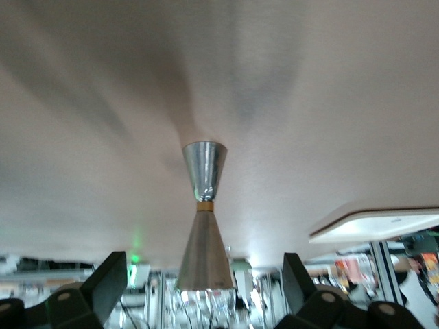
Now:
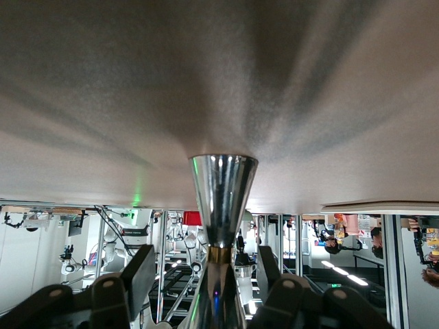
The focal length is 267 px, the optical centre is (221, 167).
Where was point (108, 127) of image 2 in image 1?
[136, 117]
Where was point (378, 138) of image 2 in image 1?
[280, 115]
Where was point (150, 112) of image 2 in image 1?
[159, 103]
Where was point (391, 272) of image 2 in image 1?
hidden
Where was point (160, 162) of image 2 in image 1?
[162, 157]
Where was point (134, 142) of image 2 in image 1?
[148, 133]
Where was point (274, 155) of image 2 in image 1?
[233, 140]
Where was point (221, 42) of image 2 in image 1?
[187, 60]
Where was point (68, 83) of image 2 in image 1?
[126, 84]
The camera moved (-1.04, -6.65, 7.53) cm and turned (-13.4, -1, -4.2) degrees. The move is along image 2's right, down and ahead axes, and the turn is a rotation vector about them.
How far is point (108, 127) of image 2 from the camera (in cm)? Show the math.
Match in image 1: (136, 117)
Lens distortion: small
With the camera's turn undone = (136, 117) rotated by (13.4, 1, 4.2) degrees = (141, 42)
Parallax in y = 42 - 127 = -85 px
Pixels from centre = 42 - 167 = -125 px
Depth = (focal length * move down - pixels from centre * move ahead) / parallax = (267 * (-6.65) - (-125) * 7.53) / (-85) = (-1775.55 - (-941.25)) / (-85) = -834.3 / (-85) = 9.8 cm
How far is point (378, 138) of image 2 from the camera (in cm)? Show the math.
Match in image 1: (280, 115)
Lens distortion: small
With the camera's turn undone = (280, 115) rotated by (13.4, 1, 4.2) degrees = (296, 51)
Parallax in y = 51 - 138 = -87 px
Pixels from centre = 51 - 167 = -116 px
Depth = (focal length * move down - pixels from centre * move ahead) / parallax = (267 * (-6.65) - (-116) * 7.53) / (-87) = (-1775.55 - (-873.48)) / (-87) = -902.07 / (-87) = 10.4 cm
